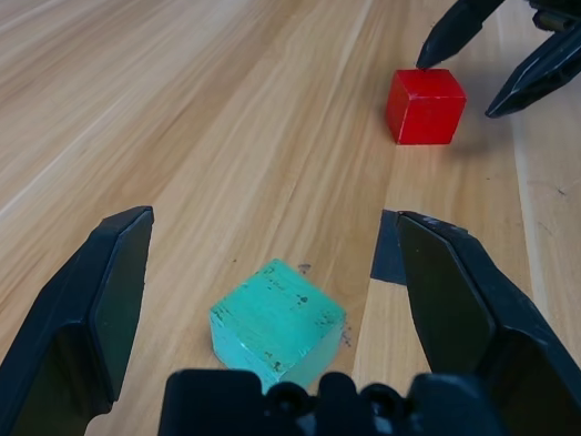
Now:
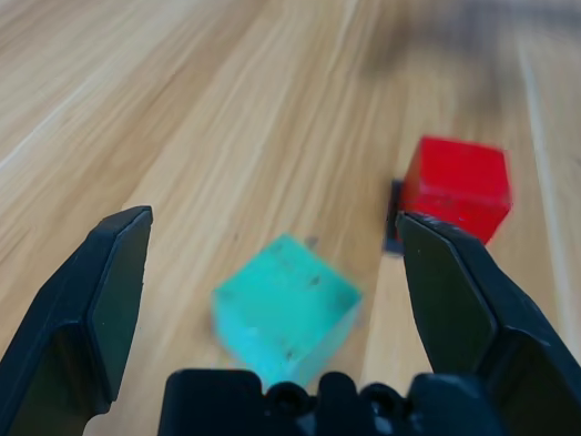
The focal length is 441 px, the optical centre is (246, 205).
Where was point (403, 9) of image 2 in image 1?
[397, 51]
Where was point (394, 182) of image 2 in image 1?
[383, 214]
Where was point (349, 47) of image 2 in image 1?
[346, 86]
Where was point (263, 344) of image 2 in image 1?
[254, 356]
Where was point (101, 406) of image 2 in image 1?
on the gripper
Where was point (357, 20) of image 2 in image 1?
[354, 61]
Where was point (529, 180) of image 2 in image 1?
[511, 211]
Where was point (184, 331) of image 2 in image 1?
[185, 346]
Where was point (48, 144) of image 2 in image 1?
[65, 174]
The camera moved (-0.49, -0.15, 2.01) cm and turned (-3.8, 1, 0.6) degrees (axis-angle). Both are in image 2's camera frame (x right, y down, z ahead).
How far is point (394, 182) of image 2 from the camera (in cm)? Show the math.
Same point in image 1: (383, 214)
Lens distortion: small
Without the rotation = (383, 214) rotated by (3.8, -1, -0.6) degrees = (375, 183)
Shift in x = 375 - 394 = -19 px
Pixels from centre = 375 - 246 = 129 px
Depth = (focal length * move right - pixels from centre * move ahead) / shift = (441 * (-0.49) - 129 * 2.01) / (-19) = (-216.09 - 259.29) / (-19) = -475.38 / (-19) = 25.0 cm
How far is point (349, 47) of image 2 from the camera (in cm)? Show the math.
Same point in image 1: (346, 86)
Lens distortion: small
Without the rotation = (346, 86) rotated by (3.8, -1, -0.6) degrees = (338, 53)
Shift in x = 338 - 349 = -11 px
Pixels from centre = 338 - 246 = 92 px
Depth = (focal length * move right - pixels from centre * move ahead) / shift = (441 * (-0.49) - 92 * 2.01) / (-11) = (-216.09 - 184.92) / (-11) = -401.01 / (-11) = 36.5 cm
